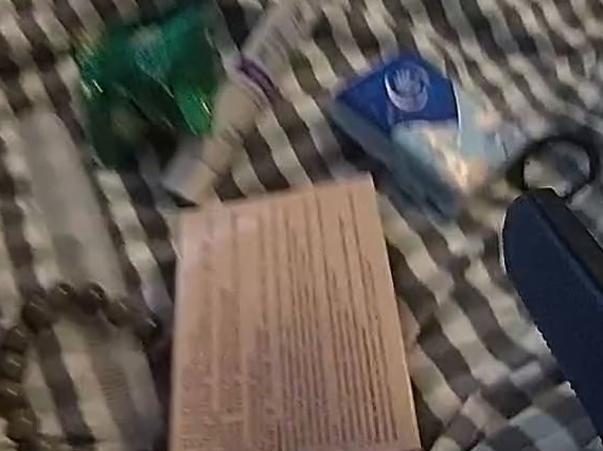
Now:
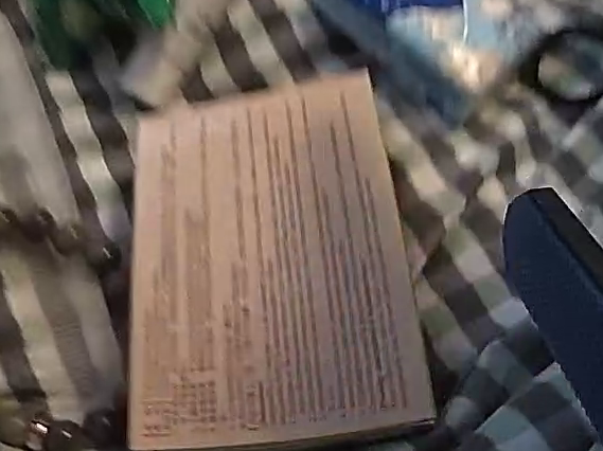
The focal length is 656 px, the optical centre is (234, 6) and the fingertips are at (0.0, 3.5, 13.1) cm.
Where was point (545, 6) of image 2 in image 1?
[532, 116]
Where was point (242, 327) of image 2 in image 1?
[264, 378]
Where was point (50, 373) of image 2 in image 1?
[100, 422]
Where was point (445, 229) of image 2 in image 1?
[437, 304]
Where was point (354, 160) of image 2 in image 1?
[358, 245]
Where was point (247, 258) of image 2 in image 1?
[269, 323]
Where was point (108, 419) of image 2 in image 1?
out of view
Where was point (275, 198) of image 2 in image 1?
[292, 275]
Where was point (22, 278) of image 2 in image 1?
[77, 345]
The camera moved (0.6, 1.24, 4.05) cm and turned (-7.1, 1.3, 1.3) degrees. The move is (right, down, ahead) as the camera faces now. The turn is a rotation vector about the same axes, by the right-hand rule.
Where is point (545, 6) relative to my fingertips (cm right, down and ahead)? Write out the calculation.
In image 1: (532, 116)
Lens distortion: too large to triangulate
Depth ≈ 24.5 cm
Right of the camera ≈ 12.6 cm
Down from the camera ≈ 0.0 cm
From the fingertips = (right, down, depth) − fingertips = (12.6, 0.0, 24.5) − (0.0, 3.5, 13.1) = (12.6, -3.5, 11.4) cm
Would the fingertips close on that exact spot? no
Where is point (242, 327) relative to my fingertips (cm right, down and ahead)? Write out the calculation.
In image 1: (264, 378)
Lens distortion: too large to triangulate
Depth ≈ 14.9 cm
Right of the camera ≈ 0.2 cm
Down from the camera ≈ 8.0 cm
From the fingertips = (right, down, depth) − fingertips = (0.2, 8.0, 14.9) − (0.0, 3.5, 13.1) = (0.2, 4.5, 1.8) cm
Would the fingertips close on that exact spot? no
